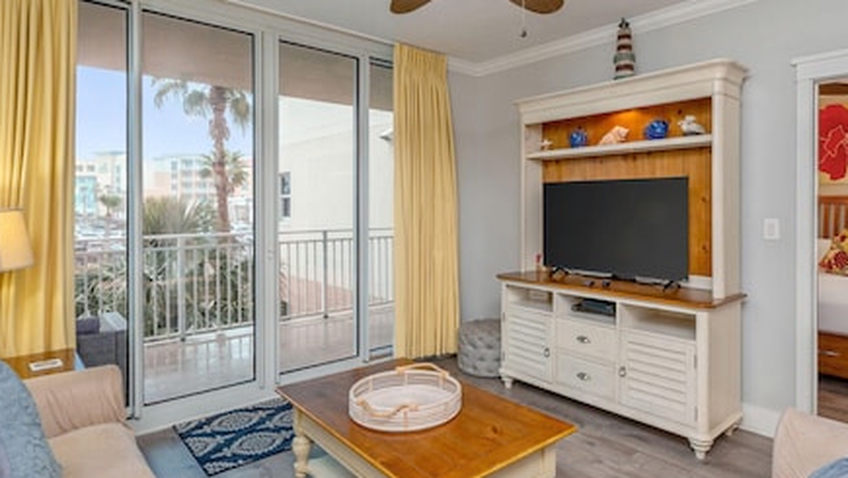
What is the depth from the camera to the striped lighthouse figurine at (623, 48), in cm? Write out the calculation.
Edges: (624, 18), (624, 78)
Physical size across the line of sight ≈ 37.9 cm
Size in pixels = 78 - 18 = 60 px
Focal length ≈ 530 px
Depth = focal length · physical size / size in pixels = 530 · 37.9 / 60 = 334.8 cm
